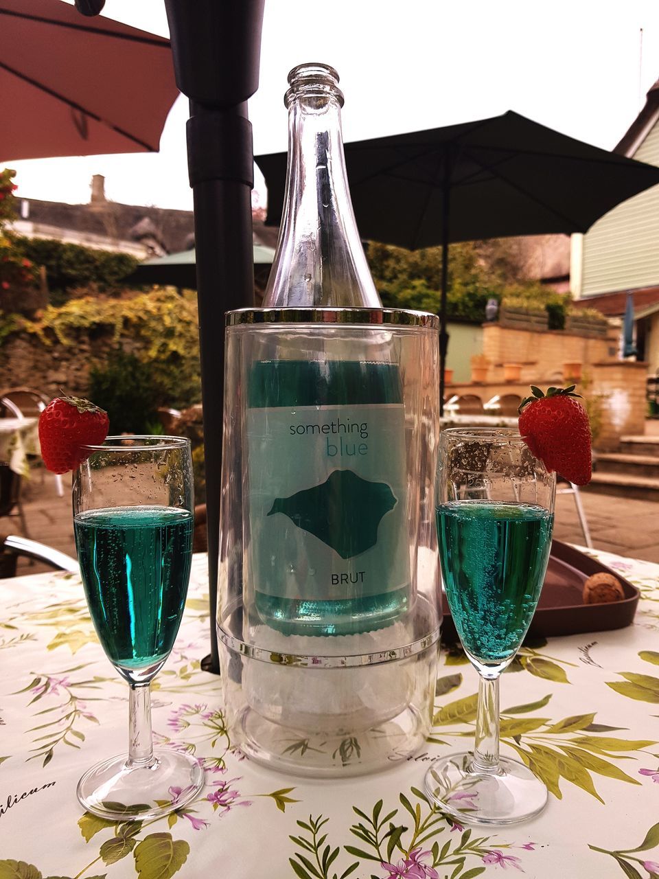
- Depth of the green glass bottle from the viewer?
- Estimated at 0.400 m.
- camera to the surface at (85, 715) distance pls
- Around 0.467 m.
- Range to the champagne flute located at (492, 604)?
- I'd estimate 0.386 m.
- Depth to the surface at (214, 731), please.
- Its depth is about 0.447 m.
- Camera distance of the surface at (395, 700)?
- Its depth is about 0.423 m.
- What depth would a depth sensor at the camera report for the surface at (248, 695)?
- Roughly 0.425 m from the viewpoint.
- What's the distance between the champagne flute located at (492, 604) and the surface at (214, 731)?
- Around 0.175 m, point to point.
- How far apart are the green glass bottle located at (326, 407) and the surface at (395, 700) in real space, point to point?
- Around 0.159 m, point to point.
